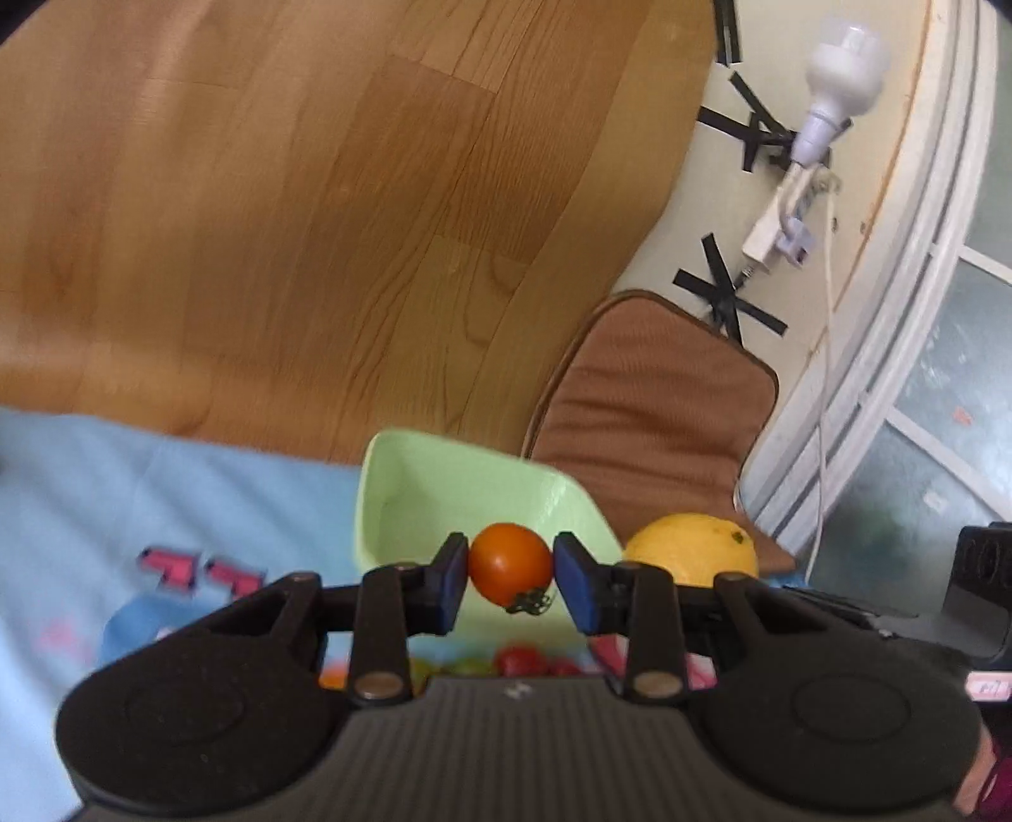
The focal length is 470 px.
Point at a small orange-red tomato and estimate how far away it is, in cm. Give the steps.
Location: (510, 563)
Edges: (511, 523), (511, 613)
Size in pixels = 613 - 523 = 90 px
True size: about 3.0 cm
Depth = focal length * true size / size in pixels = 470 * 3.0 / 90 = 15.7 cm
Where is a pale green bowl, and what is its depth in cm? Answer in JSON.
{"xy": [405, 481], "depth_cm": 35.6}
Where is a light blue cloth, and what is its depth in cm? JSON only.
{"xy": [190, 494], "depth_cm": 25.8}
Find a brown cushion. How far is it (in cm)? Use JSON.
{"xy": [658, 405], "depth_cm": 51.8}
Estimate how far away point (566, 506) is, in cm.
38.0
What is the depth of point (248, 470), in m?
0.31
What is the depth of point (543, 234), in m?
0.37
